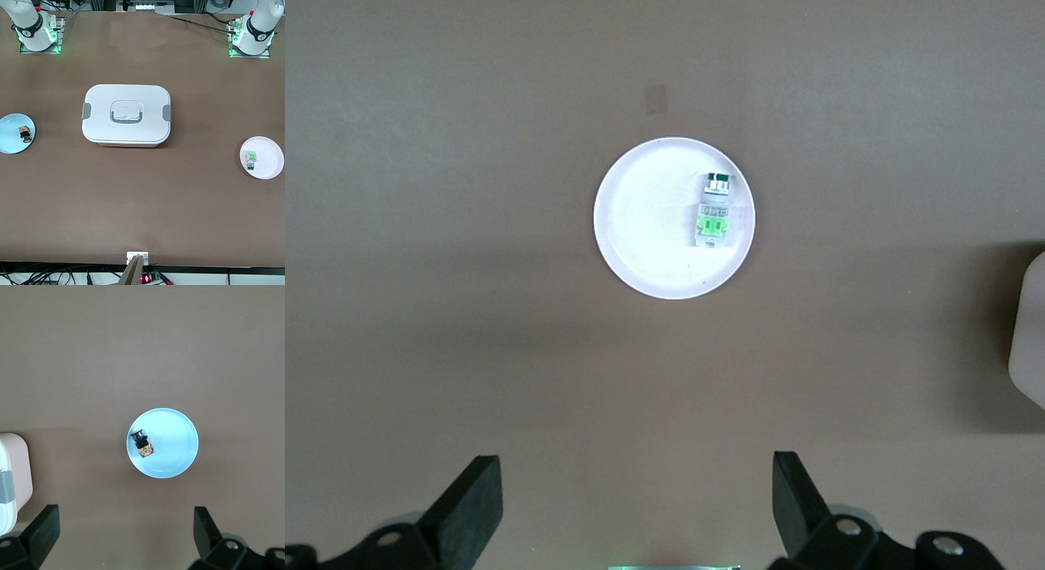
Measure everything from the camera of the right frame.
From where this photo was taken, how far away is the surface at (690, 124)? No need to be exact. 20 in
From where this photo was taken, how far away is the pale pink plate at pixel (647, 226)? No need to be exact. 21 in
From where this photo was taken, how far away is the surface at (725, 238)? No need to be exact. 21 in
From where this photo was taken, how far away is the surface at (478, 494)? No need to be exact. 5 in
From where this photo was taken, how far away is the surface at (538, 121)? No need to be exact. 20 in
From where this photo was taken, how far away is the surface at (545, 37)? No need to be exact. 20 in
